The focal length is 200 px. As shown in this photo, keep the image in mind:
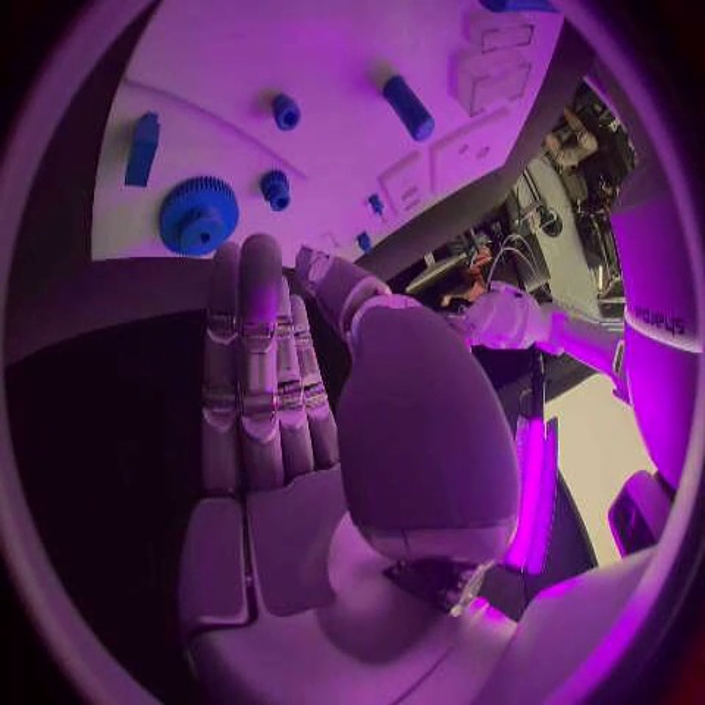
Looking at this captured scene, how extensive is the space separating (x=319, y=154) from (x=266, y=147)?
0.046 m

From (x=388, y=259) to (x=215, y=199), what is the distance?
1.556 ft

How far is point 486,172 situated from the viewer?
0.248 m

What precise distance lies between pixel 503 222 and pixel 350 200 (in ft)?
2.127

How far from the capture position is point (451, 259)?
1.421 meters

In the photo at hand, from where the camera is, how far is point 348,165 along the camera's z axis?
0.155 metres

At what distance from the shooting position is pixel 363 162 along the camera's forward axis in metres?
0.157

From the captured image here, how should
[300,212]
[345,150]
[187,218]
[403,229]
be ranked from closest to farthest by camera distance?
[187,218]
[345,150]
[300,212]
[403,229]

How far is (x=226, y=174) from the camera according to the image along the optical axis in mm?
105

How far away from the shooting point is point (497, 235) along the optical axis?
54.6cm

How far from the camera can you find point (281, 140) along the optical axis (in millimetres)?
103

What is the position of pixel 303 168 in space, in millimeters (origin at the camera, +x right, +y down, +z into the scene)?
(-36, -124, 137)

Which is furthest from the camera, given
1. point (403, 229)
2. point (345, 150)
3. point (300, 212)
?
point (403, 229)

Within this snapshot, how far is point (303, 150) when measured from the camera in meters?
0.120

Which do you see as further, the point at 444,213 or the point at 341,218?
the point at 444,213

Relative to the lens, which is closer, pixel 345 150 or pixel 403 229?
pixel 345 150

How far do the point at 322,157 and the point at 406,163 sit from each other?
0.104m

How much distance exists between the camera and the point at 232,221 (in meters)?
0.129

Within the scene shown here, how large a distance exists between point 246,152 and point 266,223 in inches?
3.36

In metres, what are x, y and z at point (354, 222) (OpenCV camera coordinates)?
(0.012, -0.151, 0.264)

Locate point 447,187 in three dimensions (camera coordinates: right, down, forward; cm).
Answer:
(16.4, -21.8, 25.9)

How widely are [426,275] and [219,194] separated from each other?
1705 mm
